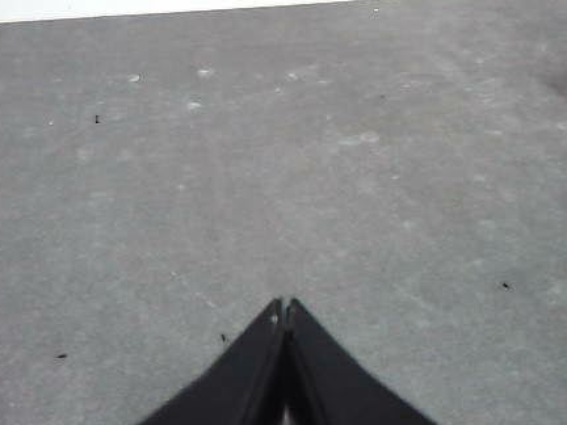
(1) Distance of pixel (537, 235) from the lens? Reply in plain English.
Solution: Its depth is about 34.2 cm.
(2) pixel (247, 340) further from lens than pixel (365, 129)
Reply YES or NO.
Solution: NO
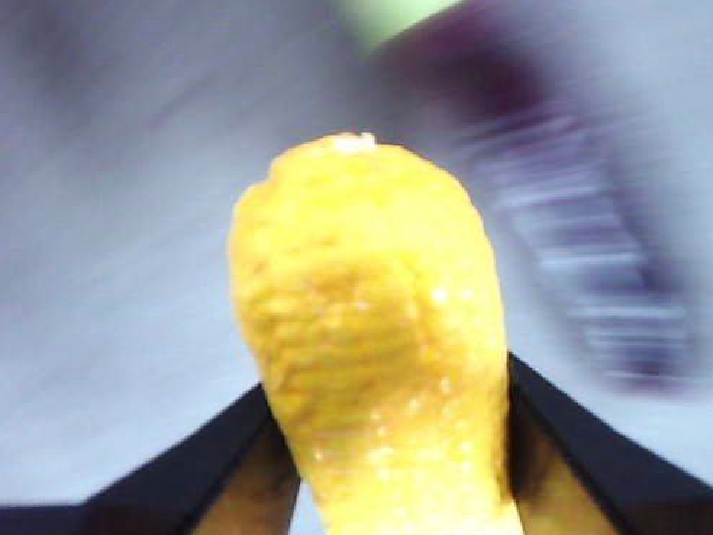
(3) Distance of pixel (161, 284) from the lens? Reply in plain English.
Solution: Its depth is about 18.8 cm.
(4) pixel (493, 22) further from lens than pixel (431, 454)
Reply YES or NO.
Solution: YES
